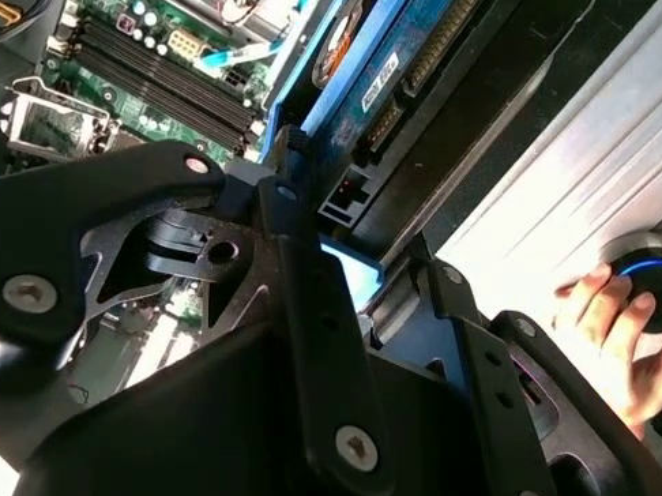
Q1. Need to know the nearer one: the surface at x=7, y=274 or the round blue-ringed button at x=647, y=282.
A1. surface at x=7, y=274

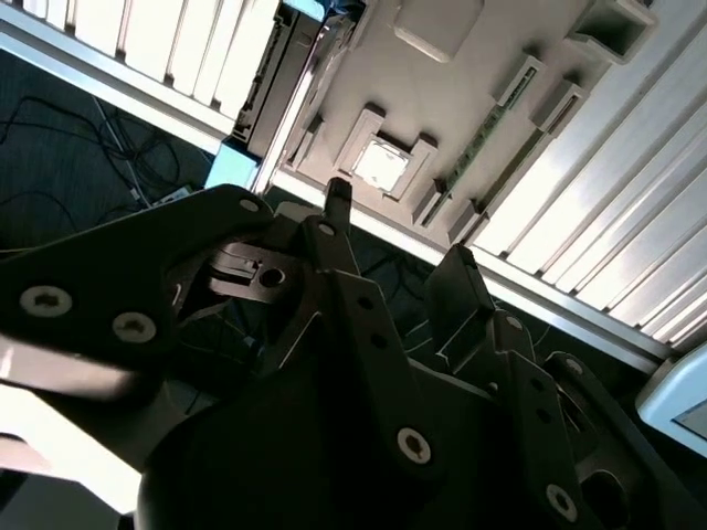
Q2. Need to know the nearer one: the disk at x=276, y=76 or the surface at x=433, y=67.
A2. disk at x=276, y=76

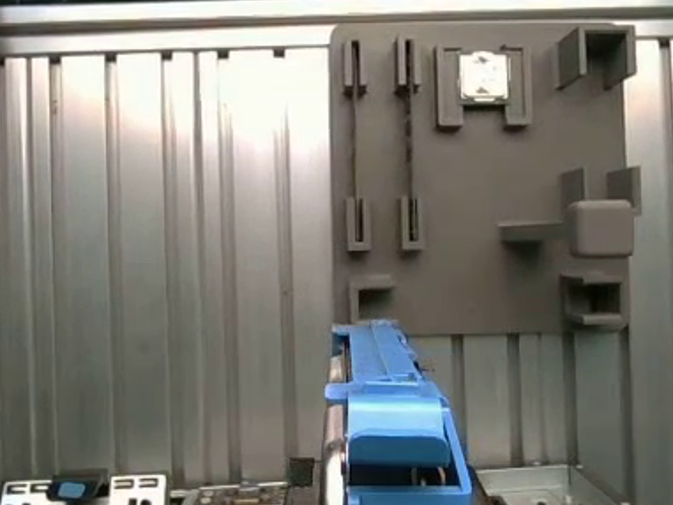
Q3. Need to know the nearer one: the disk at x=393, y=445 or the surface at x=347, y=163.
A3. disk at x=393, y=445

